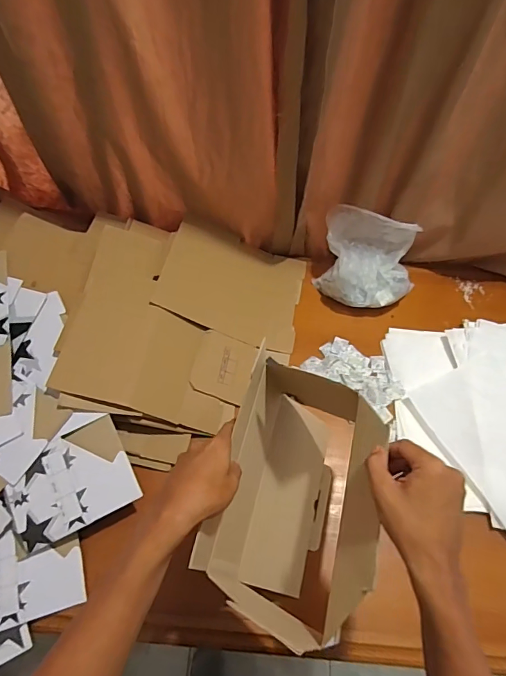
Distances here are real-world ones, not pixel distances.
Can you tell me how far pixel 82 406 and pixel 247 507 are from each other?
12.75 inches

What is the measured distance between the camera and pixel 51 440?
68.6 cm

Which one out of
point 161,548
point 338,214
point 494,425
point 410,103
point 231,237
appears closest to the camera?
point 161,548

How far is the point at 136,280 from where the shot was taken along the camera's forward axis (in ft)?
2.718

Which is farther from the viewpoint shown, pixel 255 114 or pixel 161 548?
pixel 255 114

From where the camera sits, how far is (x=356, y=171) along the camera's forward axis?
83.0cm

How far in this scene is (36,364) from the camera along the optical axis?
2.436 ft

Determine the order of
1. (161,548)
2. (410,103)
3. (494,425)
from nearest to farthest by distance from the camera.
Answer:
(161,548)
(410,103)
(494,425)

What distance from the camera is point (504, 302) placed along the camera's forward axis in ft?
3.148

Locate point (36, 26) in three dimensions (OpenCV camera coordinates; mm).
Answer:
(-336, -483, 649)

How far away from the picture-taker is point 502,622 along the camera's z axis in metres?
0.649

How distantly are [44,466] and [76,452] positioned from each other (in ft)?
0.170

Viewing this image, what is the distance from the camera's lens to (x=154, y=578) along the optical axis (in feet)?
1.253

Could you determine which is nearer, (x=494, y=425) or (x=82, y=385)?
(x=82, y=385)

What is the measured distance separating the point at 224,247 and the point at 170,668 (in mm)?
1188

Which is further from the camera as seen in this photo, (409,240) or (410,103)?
(409,240)

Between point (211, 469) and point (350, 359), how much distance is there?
49.5 cm

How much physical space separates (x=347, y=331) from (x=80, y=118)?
683 mm

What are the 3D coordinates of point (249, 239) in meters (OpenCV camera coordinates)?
(-0.008, -0.238, 1.008)

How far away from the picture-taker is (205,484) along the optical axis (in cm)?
42.5

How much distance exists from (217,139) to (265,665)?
1.395 metres

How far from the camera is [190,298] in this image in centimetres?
87.9

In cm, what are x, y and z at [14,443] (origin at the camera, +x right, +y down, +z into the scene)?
(-38.3, 17.0, 67.3)
